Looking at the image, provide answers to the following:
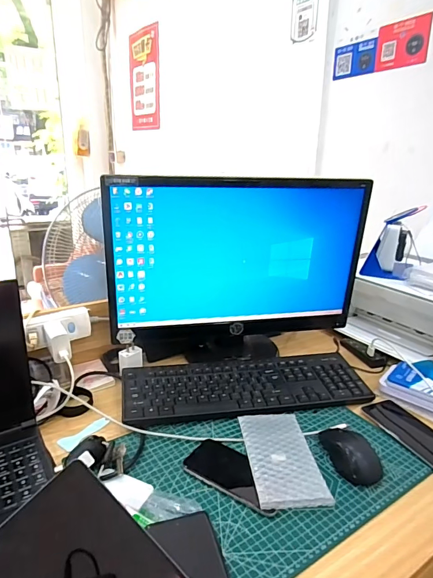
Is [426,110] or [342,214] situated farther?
[426,110]

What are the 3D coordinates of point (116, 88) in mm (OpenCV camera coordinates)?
(-649, -1304, 2565)

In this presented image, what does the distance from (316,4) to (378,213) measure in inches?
27.74

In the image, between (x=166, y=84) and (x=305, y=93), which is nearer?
(x=305, y=93)

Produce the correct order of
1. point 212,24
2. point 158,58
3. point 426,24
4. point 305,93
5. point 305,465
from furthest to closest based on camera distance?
point 158,58 > point 212,24 > point 305,93 > point 426,24 > point 305,465

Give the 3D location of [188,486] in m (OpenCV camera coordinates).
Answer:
(-0.037, 0.258, 0.515)

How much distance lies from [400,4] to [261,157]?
2.340 ft

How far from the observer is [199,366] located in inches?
28.99

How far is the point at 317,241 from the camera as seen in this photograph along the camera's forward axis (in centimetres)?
77.5

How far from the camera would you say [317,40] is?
1.291 metres

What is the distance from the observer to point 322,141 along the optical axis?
1350 millimetres

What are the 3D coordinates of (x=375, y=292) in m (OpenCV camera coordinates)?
(0.370, 0.007, 0.915)

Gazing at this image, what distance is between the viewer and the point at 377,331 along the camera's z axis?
0.931m

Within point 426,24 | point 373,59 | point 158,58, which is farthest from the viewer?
point 158,58

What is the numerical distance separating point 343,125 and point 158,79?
4.236 ft

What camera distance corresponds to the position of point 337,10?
121.0 centimetres

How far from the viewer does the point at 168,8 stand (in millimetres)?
1938

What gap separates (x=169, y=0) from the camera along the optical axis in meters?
1.918

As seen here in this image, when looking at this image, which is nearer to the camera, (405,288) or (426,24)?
(405,288)

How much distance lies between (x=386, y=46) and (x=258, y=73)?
1.887 feet

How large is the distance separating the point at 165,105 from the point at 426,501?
2.174 meters

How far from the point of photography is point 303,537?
45.2 centimetres

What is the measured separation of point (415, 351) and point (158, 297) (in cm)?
55.8
